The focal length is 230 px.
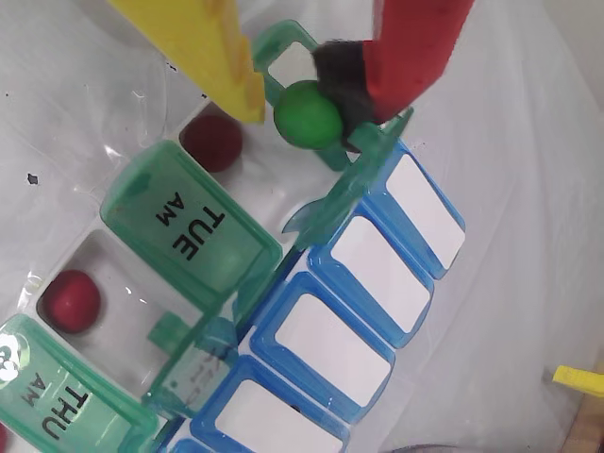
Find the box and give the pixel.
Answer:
[311,284]

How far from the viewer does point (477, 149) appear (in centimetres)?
14.0

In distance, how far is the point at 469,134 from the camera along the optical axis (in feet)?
0.47

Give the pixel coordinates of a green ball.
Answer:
(307,113)
